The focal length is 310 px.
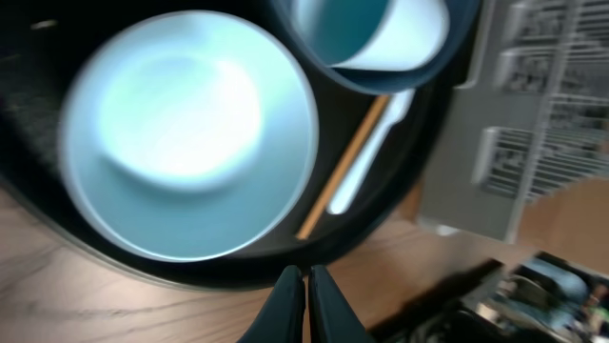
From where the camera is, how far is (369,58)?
17.7 centimetres

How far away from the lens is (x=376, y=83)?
208 mm

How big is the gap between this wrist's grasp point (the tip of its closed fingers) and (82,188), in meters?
0.097

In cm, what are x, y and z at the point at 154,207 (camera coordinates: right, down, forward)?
(-8.6, 2.0, 17.4)

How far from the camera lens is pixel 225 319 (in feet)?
0.805

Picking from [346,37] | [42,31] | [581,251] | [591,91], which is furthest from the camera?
[581,251]

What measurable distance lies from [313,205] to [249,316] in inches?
4.27

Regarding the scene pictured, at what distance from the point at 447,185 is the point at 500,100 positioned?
3.87 inches

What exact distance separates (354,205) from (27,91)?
0.240 meters

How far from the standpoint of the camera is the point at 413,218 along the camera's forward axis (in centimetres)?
37.1

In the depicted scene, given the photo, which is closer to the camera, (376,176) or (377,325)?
(376,176)

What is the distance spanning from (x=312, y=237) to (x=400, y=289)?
0.199m

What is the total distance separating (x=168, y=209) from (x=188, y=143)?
1.58 inches

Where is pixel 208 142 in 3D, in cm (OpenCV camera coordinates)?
(-6.1, -1.9, 19.1)

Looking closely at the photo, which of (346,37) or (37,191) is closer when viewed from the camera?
(37,191)

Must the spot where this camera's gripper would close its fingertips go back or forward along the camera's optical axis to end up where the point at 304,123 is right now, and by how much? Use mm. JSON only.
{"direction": "forward", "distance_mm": 85}

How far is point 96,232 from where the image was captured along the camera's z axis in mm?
163

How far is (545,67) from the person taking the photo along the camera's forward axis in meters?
0.257

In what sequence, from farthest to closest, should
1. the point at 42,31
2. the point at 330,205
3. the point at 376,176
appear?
1. the point at 376,176
2. the point at 330,205
3. the point at 42,31

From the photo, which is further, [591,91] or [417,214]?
[591,91]

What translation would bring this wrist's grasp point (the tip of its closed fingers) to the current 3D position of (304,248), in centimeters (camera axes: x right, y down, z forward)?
(-0.1, 3.1, 16.9)

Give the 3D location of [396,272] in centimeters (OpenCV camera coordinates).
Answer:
(11.1, 12.4, 38.3)

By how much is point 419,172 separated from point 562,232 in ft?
2.433

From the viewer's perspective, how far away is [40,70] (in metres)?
0.139

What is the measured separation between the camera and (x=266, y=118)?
0.652ft

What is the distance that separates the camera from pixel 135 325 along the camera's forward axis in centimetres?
20.2

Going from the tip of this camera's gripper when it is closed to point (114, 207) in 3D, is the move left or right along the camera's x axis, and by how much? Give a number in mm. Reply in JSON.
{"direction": "left", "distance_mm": 91}
